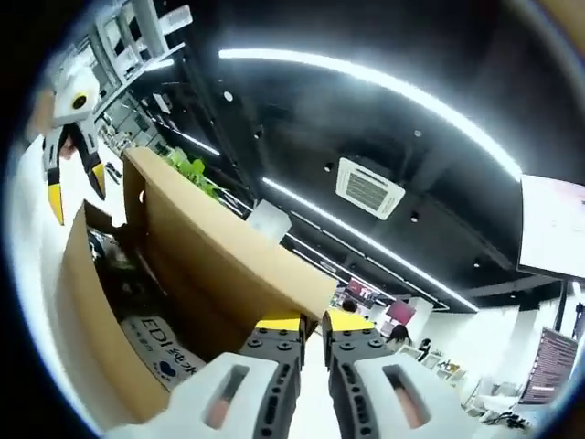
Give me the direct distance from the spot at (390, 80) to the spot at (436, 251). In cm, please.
Close to 280.9 cm.
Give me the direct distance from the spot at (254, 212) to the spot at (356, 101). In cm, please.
Close to 446.1 cm.
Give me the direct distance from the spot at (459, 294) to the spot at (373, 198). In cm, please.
Close to 344.5 cm.
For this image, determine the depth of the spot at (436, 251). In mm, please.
Somewhere near 2817 mm.
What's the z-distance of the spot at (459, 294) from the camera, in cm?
329.9 cm or so.
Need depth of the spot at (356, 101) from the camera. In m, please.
Approximately 1.708 m.
